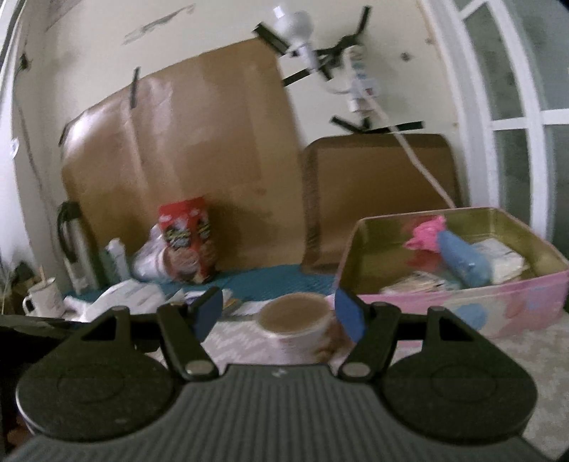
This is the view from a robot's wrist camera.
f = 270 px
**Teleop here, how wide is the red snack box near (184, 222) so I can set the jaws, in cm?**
Maybe 9.7 cm.

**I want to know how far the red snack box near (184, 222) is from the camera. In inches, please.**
I'd say 20.7 in.

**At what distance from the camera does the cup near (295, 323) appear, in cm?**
Roughly 25.2 cm.

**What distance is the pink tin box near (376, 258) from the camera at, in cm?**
Maybe 46.5 cm.

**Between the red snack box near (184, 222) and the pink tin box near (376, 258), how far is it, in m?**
Around 0.383 m.

